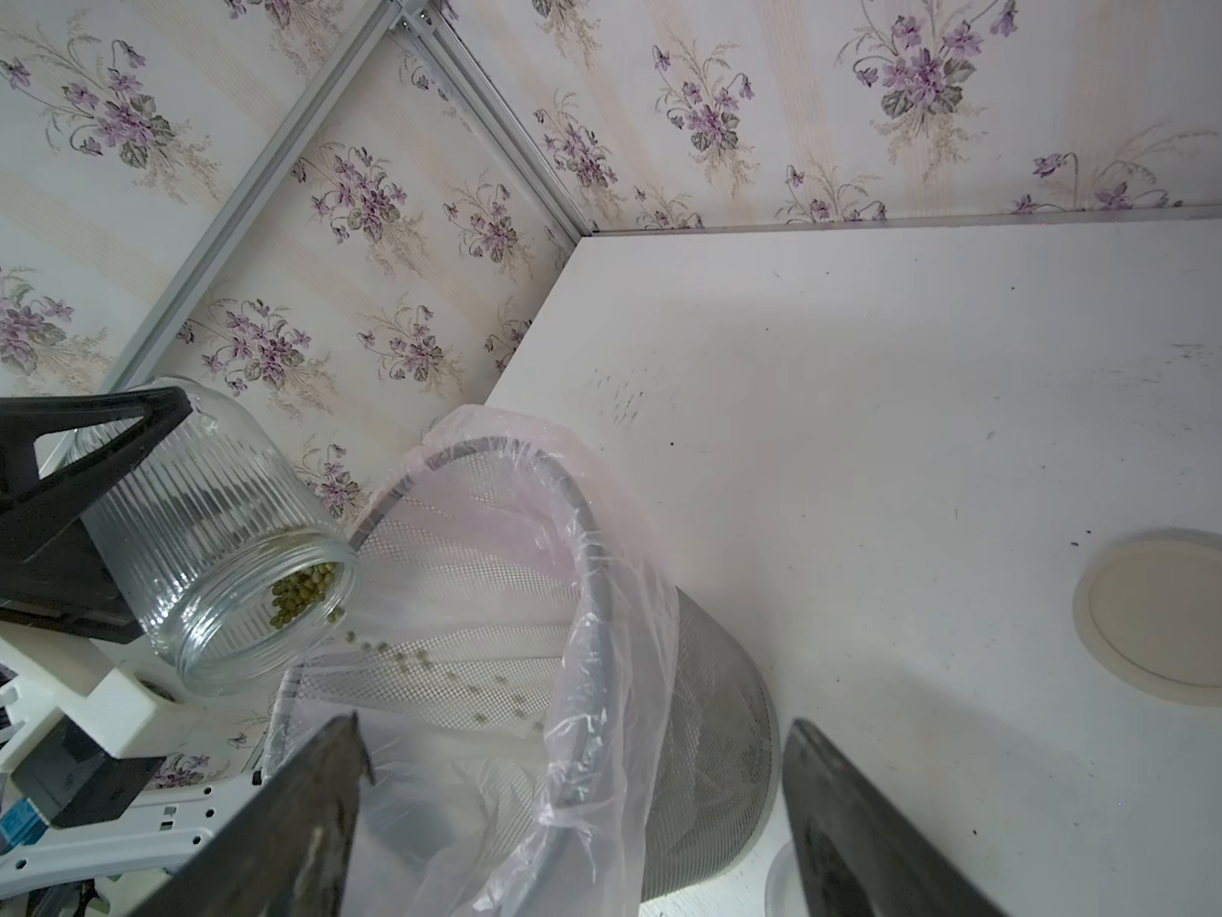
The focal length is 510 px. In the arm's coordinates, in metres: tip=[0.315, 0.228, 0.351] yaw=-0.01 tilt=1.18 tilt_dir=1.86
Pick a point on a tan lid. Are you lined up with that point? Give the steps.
Tan lid: at (1138, 625)
Spot straight below the gripper: (888, 822)
Error right in the image ~ 0.157 m
Error up in the image ~ 0.087 m
Image right, in the arm's axes = (cos(yaw), sin(yaw)) = (cos(-0.01), sin(-0.01)) = (1.000, -0.010)
Image up, in the arm's axes = (-sin(yaw), cos(yaw)) = (0.010, 1.000)
Move = error right * image right + error up * image up = 0.157 * (1.000, -0.010) + 0.087 * (0.010, 1.000) = (0.158, 0.085) m
Goal = tip + move = (0.315, 0.228) + (0.158, 0.085) = (0.473, 0.313) m
Distance to move = sqrt(0.158**2 + 0.085**2) = 0.179 m
Lined up (within 0.02 m)? 0.179 >= 0.02, so no
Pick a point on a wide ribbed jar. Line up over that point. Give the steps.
Wide ribbed jar: at (217, 539)
Spot straight below the gripper: (888, 822)
Error right in the image ~ -0.171 m
Error up in the image ~ 0.082 m
Image right, in the arm's axes = (cos(yaw), sin(yaw)) = (cos(-0.01), sin(-0.01)) = (1.000, -0.010)
Image up, in the arm's axes = (-sin(yaw), cos(yaw)) = (0.010, 1.000)
Move = error right * image right + error up * image up = -0.171 * (1.000, -0.010) + 0.082 * (0.010, 1.000) = (-0.170, 0.084) m
Goal = tip + move = (0.315, 0.228) + (-0.170, 0.084) = (0.145, 0.312) m
Distance to move = sqrt((-0.170)**2 + 0.084**2) = 0.190 m
Lined up before moving (within 0.02 m)? 0.190 >= 0.02, so no
